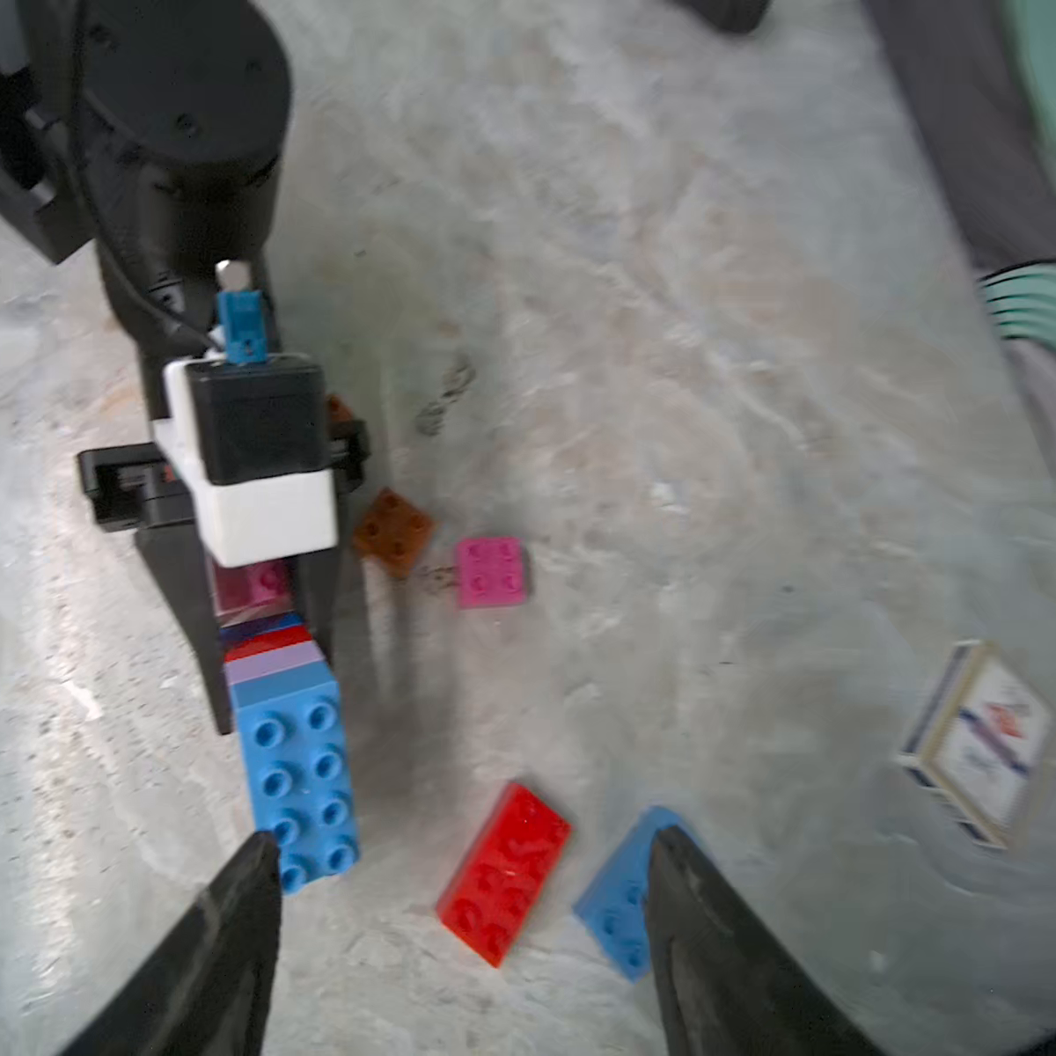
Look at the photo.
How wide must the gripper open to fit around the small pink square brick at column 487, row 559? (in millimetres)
About 32 mm.
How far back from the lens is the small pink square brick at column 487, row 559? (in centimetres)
Estimated at 29.2 cm.
